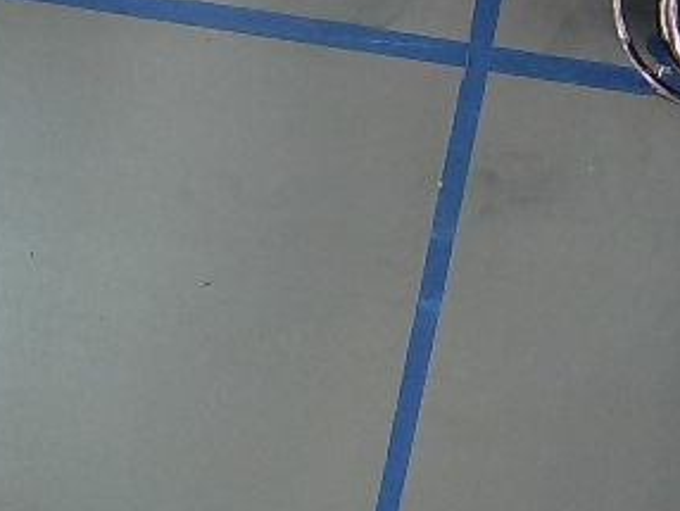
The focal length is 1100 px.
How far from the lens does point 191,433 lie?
1.549 ft

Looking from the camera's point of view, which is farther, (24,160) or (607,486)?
(607,486)

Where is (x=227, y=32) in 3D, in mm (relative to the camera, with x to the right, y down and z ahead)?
(-45, -88, 429)

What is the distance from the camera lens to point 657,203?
0.450m

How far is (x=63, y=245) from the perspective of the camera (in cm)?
44.9

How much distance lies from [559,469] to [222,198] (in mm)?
185

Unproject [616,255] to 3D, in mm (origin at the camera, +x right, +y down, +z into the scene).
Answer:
(113, 0, 455)

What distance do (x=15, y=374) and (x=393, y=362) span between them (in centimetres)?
16.0

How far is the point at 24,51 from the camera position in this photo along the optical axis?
1.406ft

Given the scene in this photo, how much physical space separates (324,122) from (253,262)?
0.214 feet

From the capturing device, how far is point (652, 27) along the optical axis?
15.74 inches

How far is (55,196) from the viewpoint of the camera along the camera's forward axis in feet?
1.457

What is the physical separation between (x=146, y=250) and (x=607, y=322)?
0.193 m

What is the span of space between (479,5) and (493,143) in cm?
5.5

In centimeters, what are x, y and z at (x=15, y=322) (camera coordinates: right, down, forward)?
(-13.6, 2.8, 45.8)

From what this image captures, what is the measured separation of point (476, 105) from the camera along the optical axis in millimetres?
438

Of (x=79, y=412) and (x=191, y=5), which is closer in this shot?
(x=191, y=5)

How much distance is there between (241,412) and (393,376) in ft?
0.218

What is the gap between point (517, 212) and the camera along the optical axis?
450mm

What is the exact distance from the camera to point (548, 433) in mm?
475

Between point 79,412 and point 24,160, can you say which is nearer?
point 24,160
